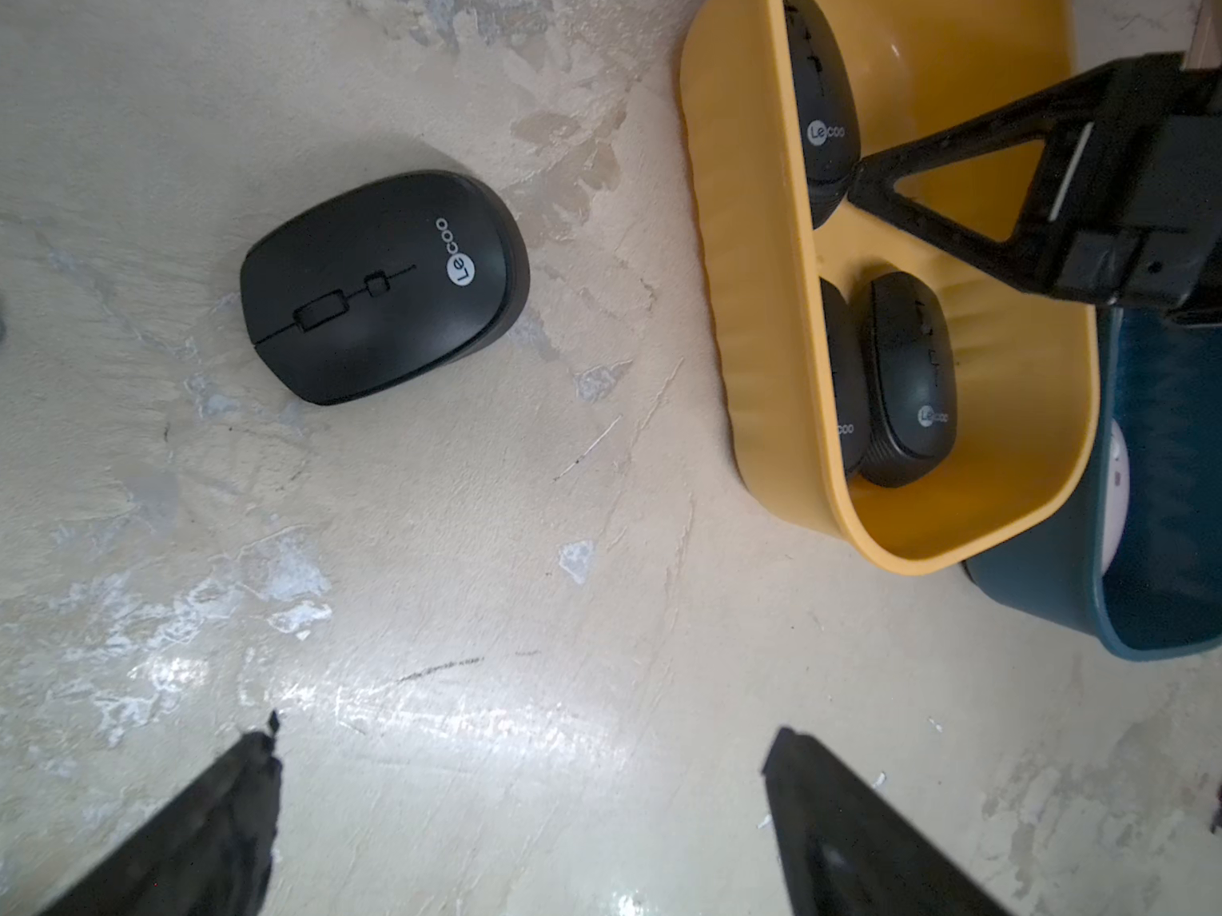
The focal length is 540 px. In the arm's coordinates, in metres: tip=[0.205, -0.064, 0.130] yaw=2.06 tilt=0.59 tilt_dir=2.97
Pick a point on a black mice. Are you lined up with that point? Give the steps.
Black mice: at (384, 288)
Going straight down, the gripper lands at: (422, 596)
Offset right in the picture ≈ -0.016 m
Offset up in the picture ≈ 0.099 m
Picture right, in the arm's axes = (cos(yaw), sin(yaw)) = (cos(2.06), sin(2.06)) = (-0.470, 0.883)
Picture up, in the arm's axes = (-sin(yaw), cos(yaw)) = (-0.883, -0.470)
Move = offset right × picture right + offset up × picture up = -0.016 × (-0.470, 0.883) + 0.099 × (-0.883, -0.470) = (-0.080, -0.061) m
Goal = tip + move = (0.205, -0.064) + (-0.080, -0.061) = (0.125, -0.125) m
Distance to move = √((-0.080)² + (-0.061)²) = 0.101 m
Lined up (within 0.02 m)? 0.101 ≥ 0.02, so no
